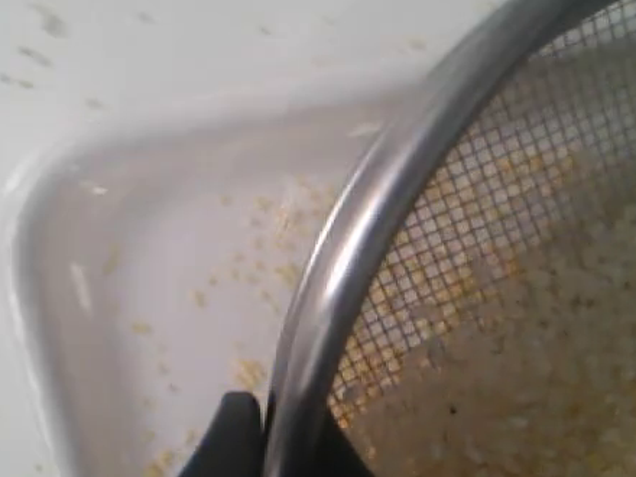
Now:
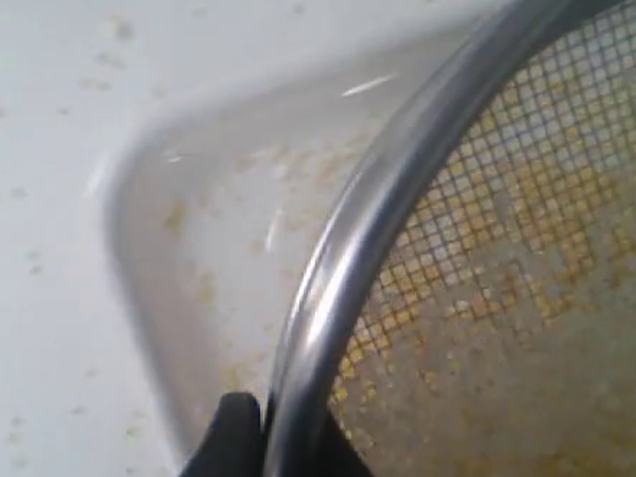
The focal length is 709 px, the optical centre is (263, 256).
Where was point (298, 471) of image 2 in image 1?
on the gripper
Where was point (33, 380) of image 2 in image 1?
out of view
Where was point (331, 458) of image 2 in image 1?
on the gripper
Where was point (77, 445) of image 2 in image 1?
out of view
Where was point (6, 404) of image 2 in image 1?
out of view
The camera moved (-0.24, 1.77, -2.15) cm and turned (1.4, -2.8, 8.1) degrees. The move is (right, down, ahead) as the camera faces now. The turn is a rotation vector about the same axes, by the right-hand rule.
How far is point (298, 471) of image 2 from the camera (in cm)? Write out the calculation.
Same point in image 1: it moves with the camera, so can't triangulate
Depth by eye ≈ 9.0 cm
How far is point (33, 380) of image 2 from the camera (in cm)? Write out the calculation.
Same point in image 1: out of view, so can't triangulate
Depth by eye ≈ 18.8 cm
